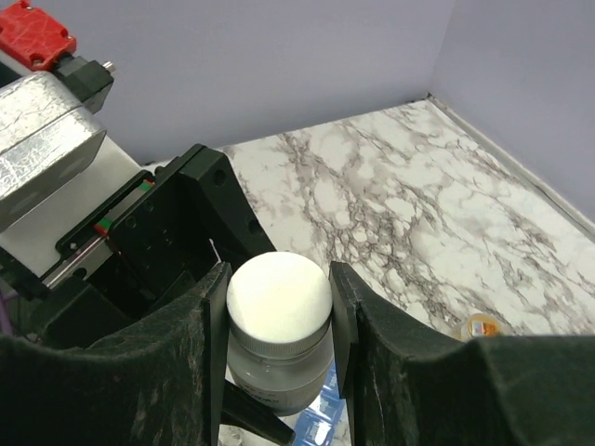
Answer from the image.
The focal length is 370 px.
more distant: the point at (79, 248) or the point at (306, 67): the point at (306, 67)
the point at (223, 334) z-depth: 11.7 cm
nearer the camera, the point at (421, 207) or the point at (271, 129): the point at (421, 207)
